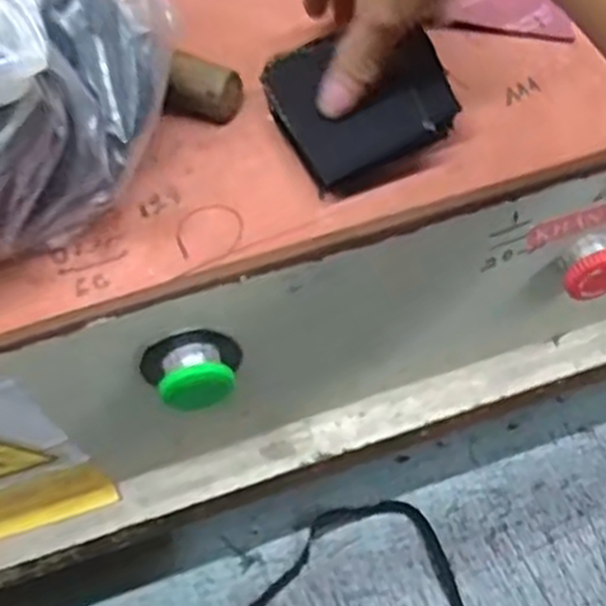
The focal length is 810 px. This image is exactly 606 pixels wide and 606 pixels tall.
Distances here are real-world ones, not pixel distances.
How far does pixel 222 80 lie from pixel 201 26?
0.297ft

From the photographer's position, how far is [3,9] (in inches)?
14.37

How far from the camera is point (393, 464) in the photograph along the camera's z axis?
2.117ft

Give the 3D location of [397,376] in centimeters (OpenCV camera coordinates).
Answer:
(6.7, 5.2, 56.1)

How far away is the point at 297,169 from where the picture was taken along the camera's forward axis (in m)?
0.472

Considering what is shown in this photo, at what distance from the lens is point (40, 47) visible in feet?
1.202

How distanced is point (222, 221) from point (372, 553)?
11.42 inches

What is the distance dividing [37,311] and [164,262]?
6.8cm

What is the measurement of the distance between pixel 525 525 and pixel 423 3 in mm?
386

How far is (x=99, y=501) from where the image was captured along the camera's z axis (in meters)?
0.549

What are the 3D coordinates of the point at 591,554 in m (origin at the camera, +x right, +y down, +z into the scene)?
(0.216, 0.189, 0.567)

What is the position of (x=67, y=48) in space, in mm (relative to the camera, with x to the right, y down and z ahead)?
(-108, -119, 427)

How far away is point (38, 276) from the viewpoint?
1.498 feet

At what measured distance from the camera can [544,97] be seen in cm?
46.9

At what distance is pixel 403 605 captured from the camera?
22.73 inches

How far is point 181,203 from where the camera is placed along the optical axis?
1.566 ft

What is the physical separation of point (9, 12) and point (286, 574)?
41.8 centimetres

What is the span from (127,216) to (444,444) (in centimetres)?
32.0
